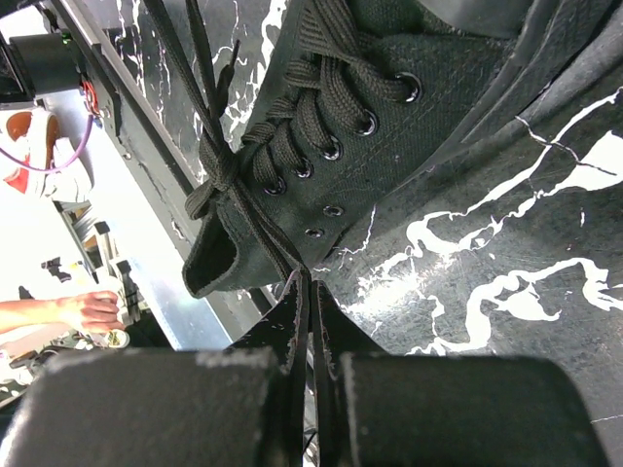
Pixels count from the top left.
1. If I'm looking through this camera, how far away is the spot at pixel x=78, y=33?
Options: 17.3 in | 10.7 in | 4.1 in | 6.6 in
17.3 in
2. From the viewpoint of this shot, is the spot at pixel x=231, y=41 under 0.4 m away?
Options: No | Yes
Yes
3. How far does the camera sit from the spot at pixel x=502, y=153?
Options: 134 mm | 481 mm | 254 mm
134 mm
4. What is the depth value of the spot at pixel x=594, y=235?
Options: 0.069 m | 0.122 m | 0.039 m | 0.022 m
0.122 m
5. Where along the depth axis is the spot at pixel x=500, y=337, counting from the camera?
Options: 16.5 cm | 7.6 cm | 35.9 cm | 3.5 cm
16.5 cm
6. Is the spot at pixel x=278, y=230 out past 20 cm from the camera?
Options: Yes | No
No
